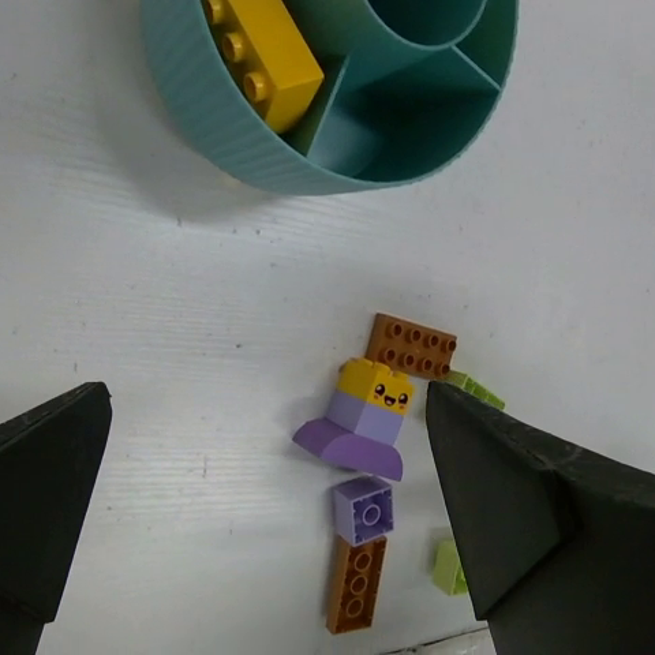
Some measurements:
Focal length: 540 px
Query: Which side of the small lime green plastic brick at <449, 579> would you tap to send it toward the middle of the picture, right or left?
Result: right
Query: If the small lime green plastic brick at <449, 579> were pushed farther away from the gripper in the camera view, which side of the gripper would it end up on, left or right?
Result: right
